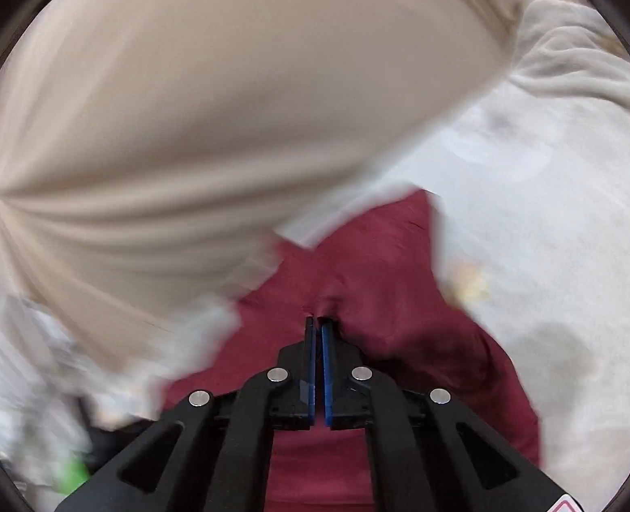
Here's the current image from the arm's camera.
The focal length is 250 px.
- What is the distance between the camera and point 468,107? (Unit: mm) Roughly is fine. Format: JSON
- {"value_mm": 203}
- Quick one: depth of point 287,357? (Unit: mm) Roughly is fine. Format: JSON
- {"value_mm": 89}
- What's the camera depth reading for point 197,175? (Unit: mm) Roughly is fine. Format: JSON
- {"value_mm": 307}
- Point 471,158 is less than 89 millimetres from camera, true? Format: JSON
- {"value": false}
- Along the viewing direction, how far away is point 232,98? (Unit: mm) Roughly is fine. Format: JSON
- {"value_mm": 252}
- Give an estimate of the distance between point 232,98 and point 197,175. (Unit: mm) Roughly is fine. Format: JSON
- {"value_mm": 116}
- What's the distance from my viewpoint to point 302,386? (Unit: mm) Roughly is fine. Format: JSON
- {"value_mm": 72}
